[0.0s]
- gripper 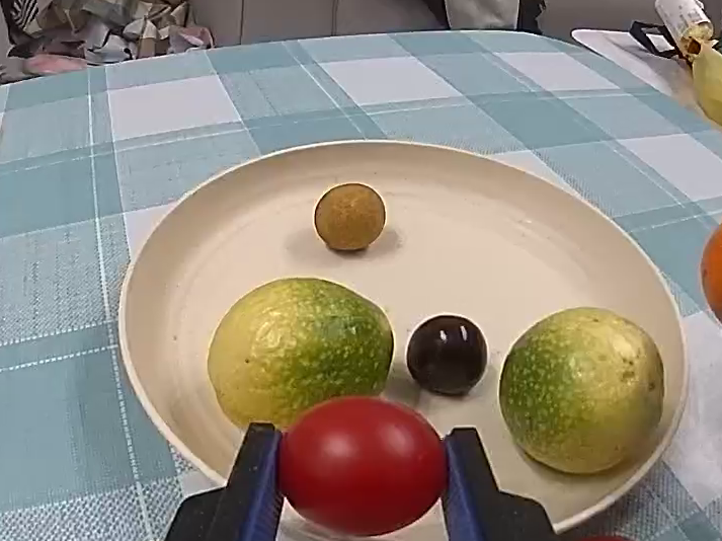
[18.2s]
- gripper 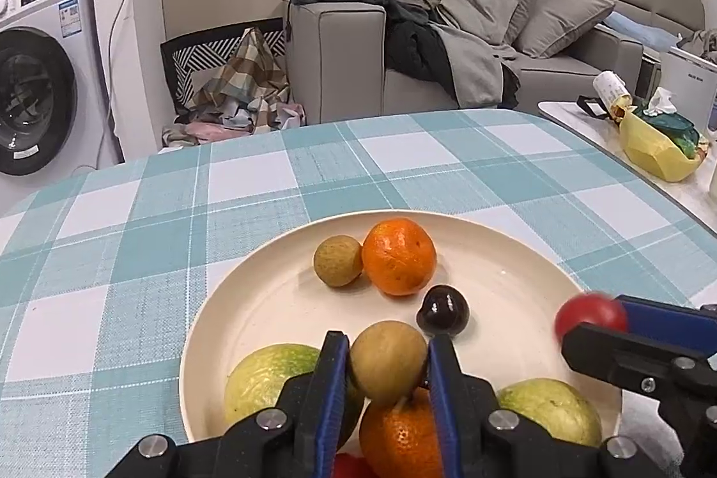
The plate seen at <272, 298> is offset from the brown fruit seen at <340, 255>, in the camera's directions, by 1.5 inches left, 0.9 inches down and 0.0 inches back.
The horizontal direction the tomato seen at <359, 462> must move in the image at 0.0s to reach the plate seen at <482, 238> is right.
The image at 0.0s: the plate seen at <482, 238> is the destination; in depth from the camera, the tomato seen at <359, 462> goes farther
